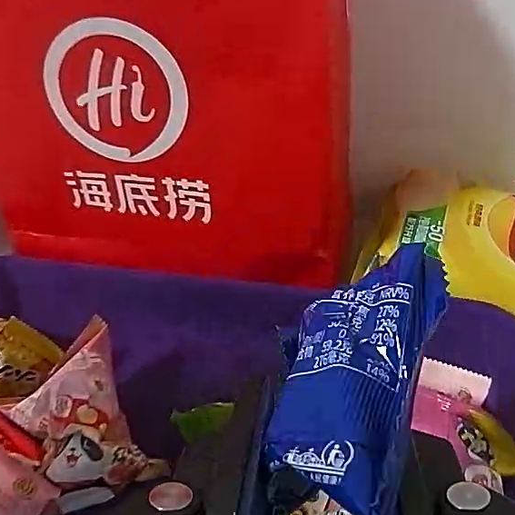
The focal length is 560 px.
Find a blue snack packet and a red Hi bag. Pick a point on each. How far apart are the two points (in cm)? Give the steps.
Blue snack packet: at (335, 434), depth ≈ 8.2 cm
Red Hi bag: at (138, 21), depth ≈ 23.5 cm
Difference in the image plane ≈ 15.8 cm
Depth difference = 23.5 - 8.2 = 15.3 cm
Total distance = sqrt(difference in the image plane^2 + depth difference^2) = sqrt(15.8^2 + 15.3^2) = 22.0 cm
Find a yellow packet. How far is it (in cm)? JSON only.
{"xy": [7, 361], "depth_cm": 26.9}
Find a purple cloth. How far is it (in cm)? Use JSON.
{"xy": [189, 341], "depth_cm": 32.9}
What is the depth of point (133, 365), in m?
0.32
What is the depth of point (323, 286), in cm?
33.1
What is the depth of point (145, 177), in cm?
29.7
